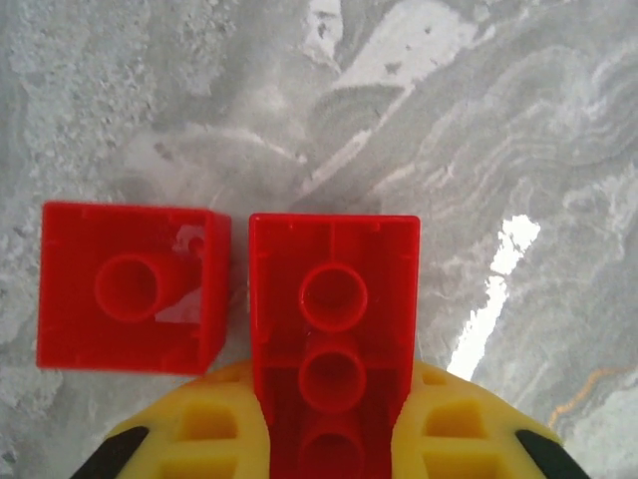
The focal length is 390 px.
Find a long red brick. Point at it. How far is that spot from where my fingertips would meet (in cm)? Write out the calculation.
Where the fingertips would meet: at (329, 387), depth: about 9.3 cm
Long red brick: at (331, 299), depth: about 7.6 cm
Forward = object depth - fingertip depth = 7.6 - 9.3 = -1.7 cm
Right of the fingertips: about 0.0 cm
Down from the fingertips: about -2.3 cm
Total distance = sqrt(forward^2 + right^2 + down^2) = sqrt((-1.7)^2 + 0.0^2 + (-2.3)^2) = 2.9 cm
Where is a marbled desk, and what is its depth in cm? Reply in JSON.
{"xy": [478, 120], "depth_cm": 9.9}
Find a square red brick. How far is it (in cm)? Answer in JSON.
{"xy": [130, 289], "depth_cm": 7.8}
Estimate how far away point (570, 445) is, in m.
0.101
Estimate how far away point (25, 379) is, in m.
0.095
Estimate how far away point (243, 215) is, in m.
0.097
